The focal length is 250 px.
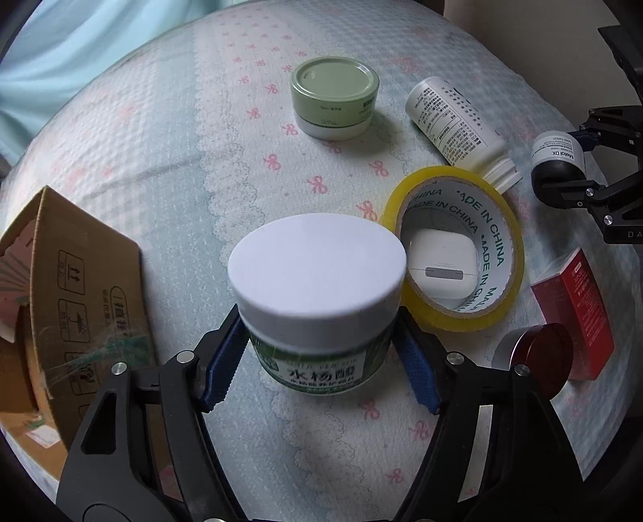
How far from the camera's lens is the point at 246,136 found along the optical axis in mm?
184

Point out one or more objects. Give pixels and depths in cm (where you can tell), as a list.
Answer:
- white-lidded green jar (316,296): 7.2 cm
- bow-print cover (168,132): 19.0 cm
- red carton (574,313)

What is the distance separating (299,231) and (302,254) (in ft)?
0.048

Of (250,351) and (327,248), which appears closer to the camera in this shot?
(327,248)

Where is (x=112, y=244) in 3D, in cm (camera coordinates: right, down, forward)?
(-14.2, -0.1, 12.3)

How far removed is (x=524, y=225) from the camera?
155 millimetres

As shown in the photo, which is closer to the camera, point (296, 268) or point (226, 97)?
point (296, 268)

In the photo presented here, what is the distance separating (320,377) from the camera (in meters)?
0.083

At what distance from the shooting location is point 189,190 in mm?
171

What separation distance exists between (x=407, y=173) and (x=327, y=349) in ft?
0.475

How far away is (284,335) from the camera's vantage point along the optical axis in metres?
0.073

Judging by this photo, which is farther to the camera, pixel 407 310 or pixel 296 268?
pixel 407 310

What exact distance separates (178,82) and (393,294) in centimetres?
33.0

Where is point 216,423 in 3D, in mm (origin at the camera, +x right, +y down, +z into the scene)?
(-70, 117, 121)

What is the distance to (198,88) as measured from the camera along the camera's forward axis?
0.691ft

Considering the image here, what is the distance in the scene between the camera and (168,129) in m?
0.192

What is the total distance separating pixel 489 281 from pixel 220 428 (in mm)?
199

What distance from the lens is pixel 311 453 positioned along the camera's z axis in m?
0.114
